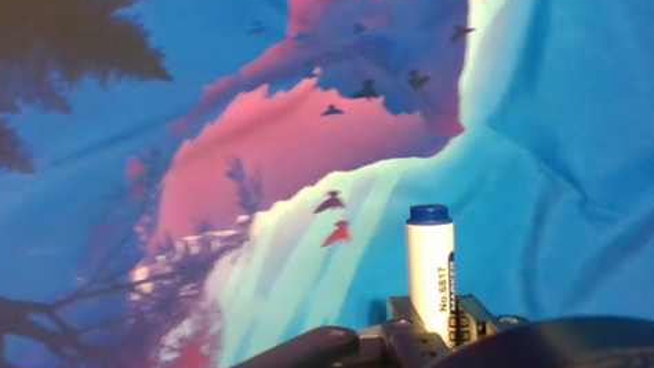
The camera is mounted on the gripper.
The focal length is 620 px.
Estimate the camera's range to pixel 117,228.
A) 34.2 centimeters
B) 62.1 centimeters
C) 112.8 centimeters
A)
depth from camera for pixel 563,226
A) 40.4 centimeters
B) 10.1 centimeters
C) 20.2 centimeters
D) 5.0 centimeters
A)
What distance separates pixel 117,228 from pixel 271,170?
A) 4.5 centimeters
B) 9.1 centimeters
B)
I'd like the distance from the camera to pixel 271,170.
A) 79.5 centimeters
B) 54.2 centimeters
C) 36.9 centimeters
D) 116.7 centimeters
C)
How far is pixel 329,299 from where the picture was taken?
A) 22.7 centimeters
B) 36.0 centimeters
B)
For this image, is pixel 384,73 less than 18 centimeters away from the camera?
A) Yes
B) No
B)
